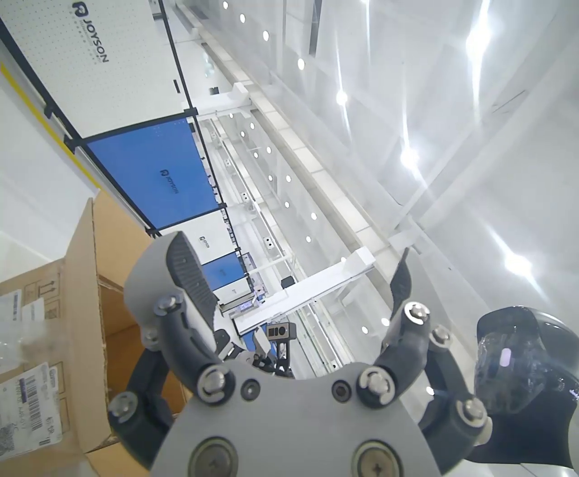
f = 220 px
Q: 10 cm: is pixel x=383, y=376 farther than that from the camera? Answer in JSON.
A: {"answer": false}
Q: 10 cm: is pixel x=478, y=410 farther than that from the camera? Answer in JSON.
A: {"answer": false}
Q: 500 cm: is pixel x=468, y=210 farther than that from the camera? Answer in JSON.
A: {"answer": false}
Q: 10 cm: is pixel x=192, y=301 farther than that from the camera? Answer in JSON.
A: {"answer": false}
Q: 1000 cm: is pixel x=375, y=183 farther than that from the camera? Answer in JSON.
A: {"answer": false}
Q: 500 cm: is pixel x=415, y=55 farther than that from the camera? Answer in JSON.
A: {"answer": false}
